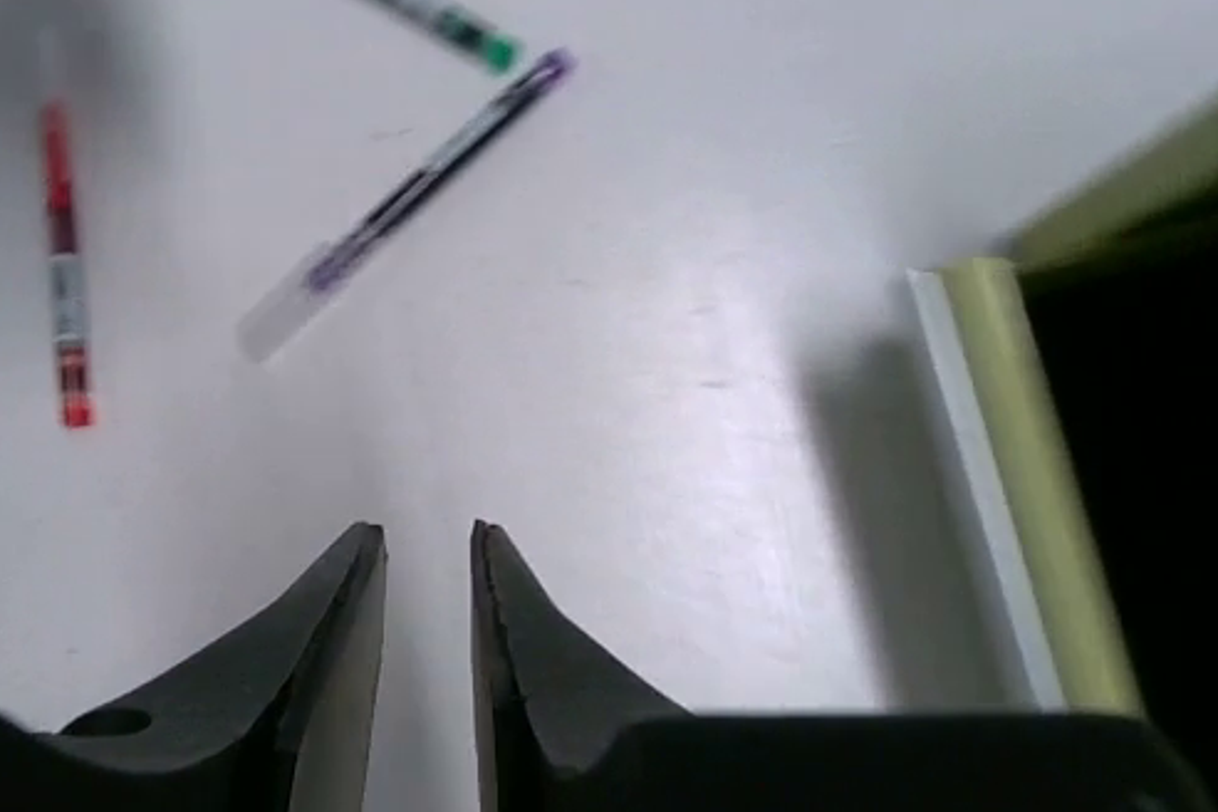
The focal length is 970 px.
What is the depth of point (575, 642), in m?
0.098
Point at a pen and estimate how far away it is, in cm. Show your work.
Pixel: (328, 271)
Opposite edges: (246, 346), (564, 53)
Span in pixels = sqrt((564 - 246)**2 + (346 - 53)**2) = 432 px
Actual span ~ 14.6 cm
Distance = focal length * actual span / span in pixels = 970 * 14.6 / 432 = 32.8 cm
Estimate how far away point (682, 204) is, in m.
0.316
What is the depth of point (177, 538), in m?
0.322
